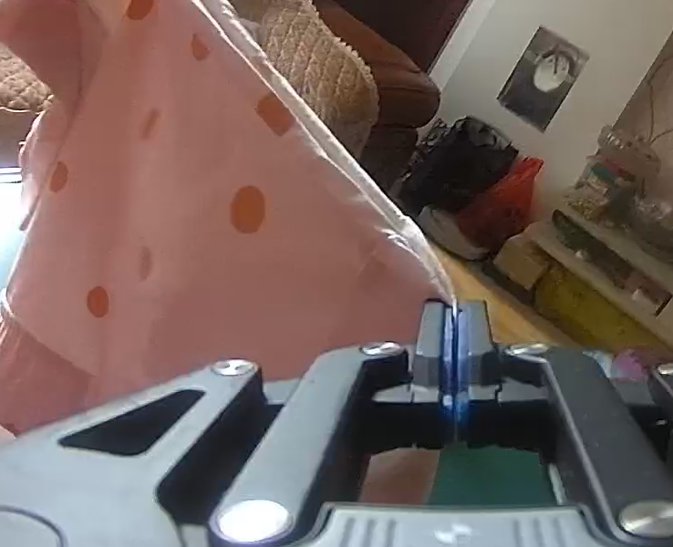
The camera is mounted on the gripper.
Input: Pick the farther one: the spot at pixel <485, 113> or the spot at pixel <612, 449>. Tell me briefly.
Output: It would be the spot at pixel <485, 113>.
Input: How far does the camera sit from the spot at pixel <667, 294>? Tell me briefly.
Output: 7.1 ft from the camera.
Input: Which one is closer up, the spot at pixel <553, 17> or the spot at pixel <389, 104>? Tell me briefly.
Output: The spot at pixel <389, 104>, it seems.
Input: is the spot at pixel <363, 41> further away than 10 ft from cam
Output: No
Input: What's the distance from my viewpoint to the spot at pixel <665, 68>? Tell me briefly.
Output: 7.5 ft, roughly.
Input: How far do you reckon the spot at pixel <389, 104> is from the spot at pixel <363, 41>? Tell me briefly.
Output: Close to 0.8 ft.
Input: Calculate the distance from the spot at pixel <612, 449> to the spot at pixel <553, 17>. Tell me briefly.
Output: Estimated: 8.9 ft.
